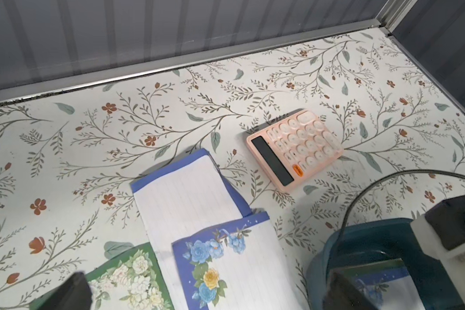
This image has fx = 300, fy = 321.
Euclidean distance to the pinkish calculator from fingertips: 351 millimeters
